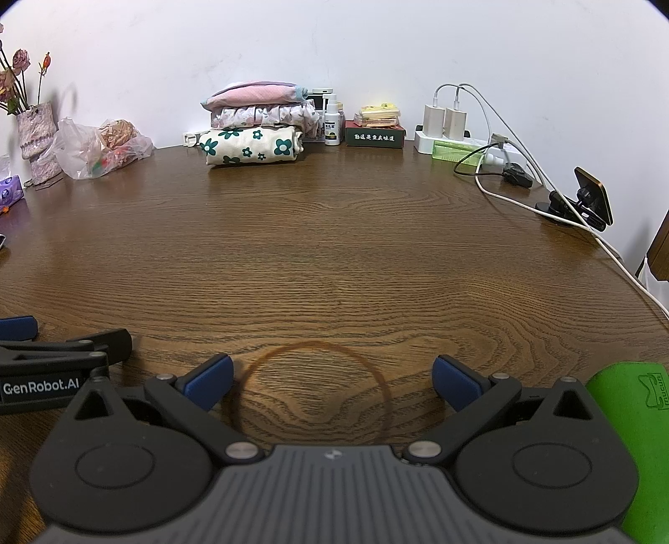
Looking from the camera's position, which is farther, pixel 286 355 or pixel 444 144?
pixel 444 144

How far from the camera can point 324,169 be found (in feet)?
1.35

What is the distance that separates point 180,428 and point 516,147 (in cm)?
58.4

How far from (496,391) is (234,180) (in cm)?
39.6

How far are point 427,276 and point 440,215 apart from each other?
115 millimetres

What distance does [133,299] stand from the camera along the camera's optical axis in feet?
0.64

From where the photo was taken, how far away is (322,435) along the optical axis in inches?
5.05

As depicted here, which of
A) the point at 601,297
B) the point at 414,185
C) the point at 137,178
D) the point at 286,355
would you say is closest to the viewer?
the point at 286,355

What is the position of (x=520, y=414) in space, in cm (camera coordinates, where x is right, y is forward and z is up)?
(5.5, 7.6, -3.9)

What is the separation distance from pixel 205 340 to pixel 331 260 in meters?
0.11

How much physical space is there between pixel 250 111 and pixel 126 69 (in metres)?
0.51

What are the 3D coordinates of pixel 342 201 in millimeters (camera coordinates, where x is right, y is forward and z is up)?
(5, 321, 88)

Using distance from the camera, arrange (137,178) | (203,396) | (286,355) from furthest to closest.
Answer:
(137,178) > (286,355) > (203,396)

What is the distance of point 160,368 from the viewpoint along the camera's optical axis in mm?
149

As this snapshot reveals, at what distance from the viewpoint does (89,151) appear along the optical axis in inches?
18.05

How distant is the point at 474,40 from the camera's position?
43.6cm

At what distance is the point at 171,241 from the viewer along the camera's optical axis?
260 millimetres

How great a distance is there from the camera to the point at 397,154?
489mm

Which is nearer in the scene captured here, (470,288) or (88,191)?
(470,288)

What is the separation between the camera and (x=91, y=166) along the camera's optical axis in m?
0.48

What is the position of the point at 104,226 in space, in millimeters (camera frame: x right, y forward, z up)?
(-281, 293, 71)

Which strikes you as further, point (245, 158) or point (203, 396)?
point (245, 158)

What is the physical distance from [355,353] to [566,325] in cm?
15.7
